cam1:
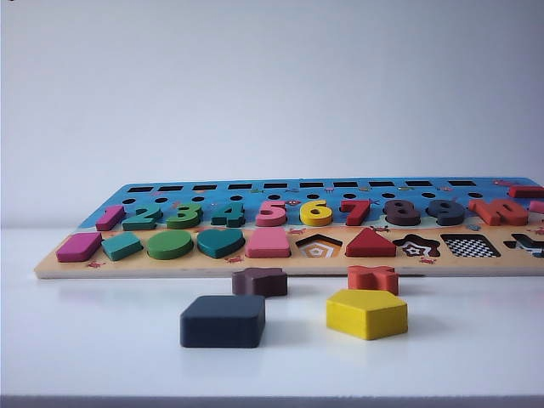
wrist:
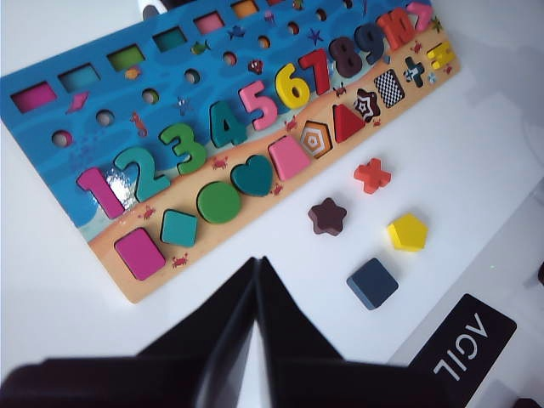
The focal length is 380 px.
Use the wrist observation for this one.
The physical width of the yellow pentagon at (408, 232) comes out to 3.8cm.
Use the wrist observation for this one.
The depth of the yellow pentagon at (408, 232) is 36.3cm.
